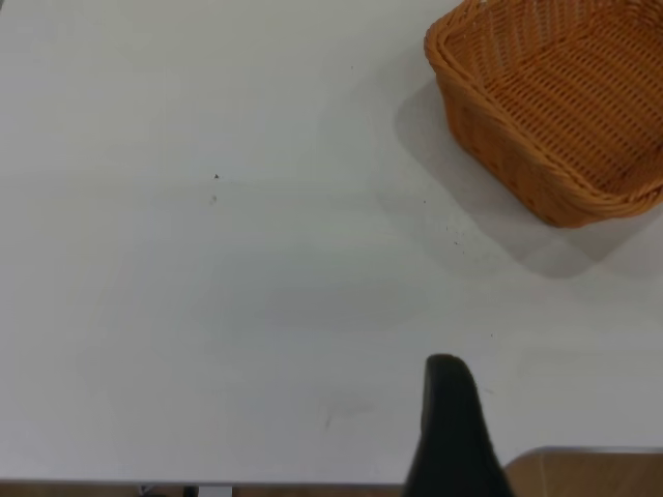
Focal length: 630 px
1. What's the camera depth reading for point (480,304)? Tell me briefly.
Somewhere near 46.2 cm.
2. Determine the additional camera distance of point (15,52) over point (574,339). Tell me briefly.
by 9.7 cm
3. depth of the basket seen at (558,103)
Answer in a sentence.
The camera is 54.0 cm from the basket seen at (558,103).
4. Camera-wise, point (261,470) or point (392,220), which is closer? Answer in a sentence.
Point (261,470) is closest.
